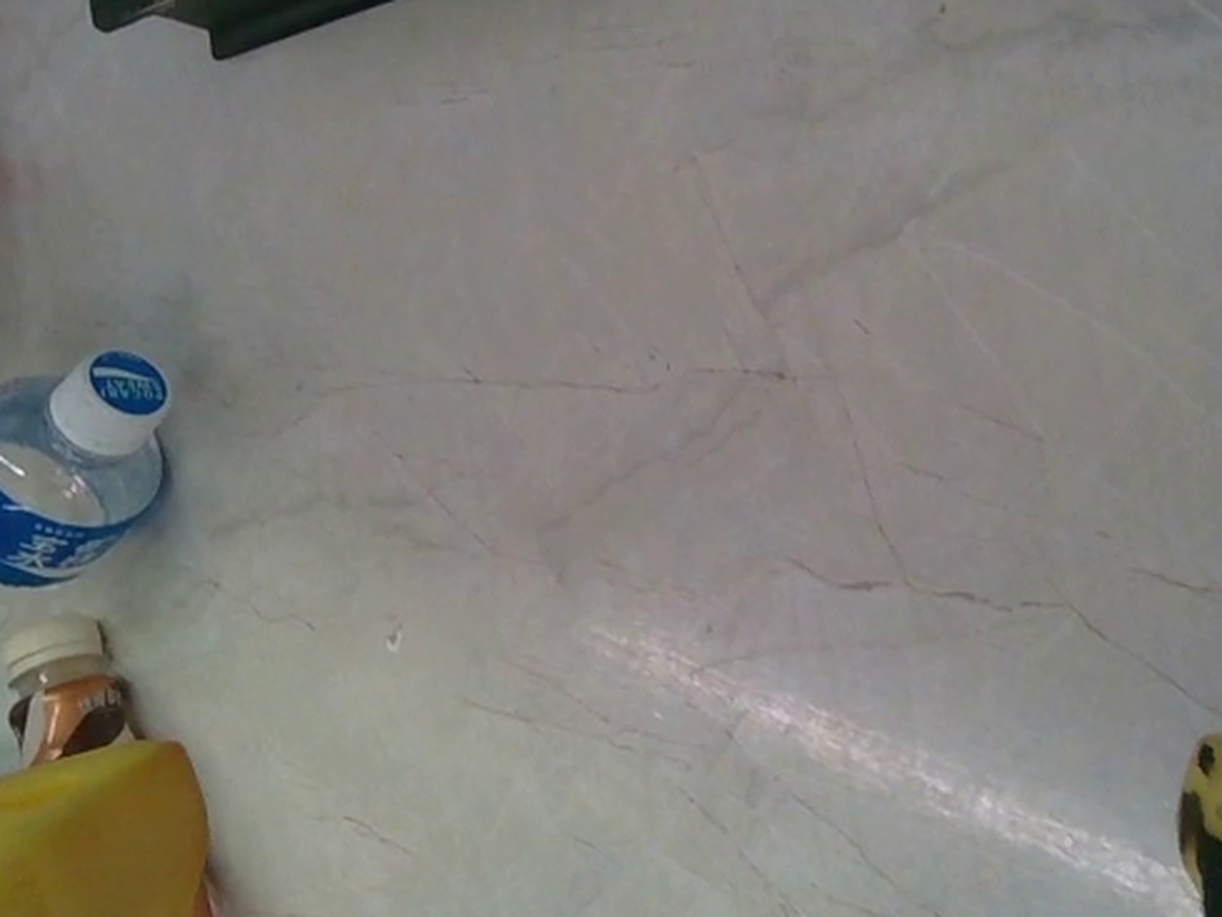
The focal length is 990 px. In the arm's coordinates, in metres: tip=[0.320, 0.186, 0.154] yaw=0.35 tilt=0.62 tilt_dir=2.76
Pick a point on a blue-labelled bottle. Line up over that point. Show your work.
Blue-labelled bottle: pixel (43, 478)
Going straight down, the gripper lands at: (984, 541)
Offset right in the image ≈ -0.285 m
Offset up in the image ≈ 0.006 m
Image right, in the arm's axes = (cos(yaw), sin(yaw)) = (cos(0.35), sin(0.35)) = (0.939, 0.343)
Image up, in the arm's axes = (-sin(yaw), cos(yaw)) = (-0.343, 0.939)
Move = offset right * image right + offset up * image up = -0.285 * (0.939, 0.343) + 0.006 * (-0.343, 0.939) = (-0.270, -0.092) m
New position = tip + move = (0.320, 0.186) + (-0.270, -0.092) = (0.050, 0.094) m
Length of the move = sqrt((-0.270)^2 + (-0.092)^2) = 0.285 m
Lined up already (within 0.02 m)? 0.285 >= 0.02, so no
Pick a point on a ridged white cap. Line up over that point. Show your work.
Ridged white cap: pixel (111, 403)
Going straight down, the gripper lands at: (984, 541)
Offset right in the image ≈ -0.260 m
Offset up in the image ≈ 0.030 m
Image right, in the arm's axes = (cos(yaw), sin(yaw)) = (cos(0.35), sin(0.35)) = (0.939, 0.343)
Image up, in the arm's axes = (-sin(yaw), cos(yaw)) = (-0.343, 0.939)
Move = offset right * image right + offset up * image up = -0.260 * (0.939, 0.343) + 0.030 * (-0.343, 0.939) = (-0.254, -0.061) m
New position = tip + move = (0.320, 0.186) + (-0.254, -0.061) = (0.066, 0.125) m
Length of the move = sqrt((-0.254)^2 + (-0.061)^2) = 0.261 m
Lined up already (within 0.02 m)? 0.261 >= 0.02, so no
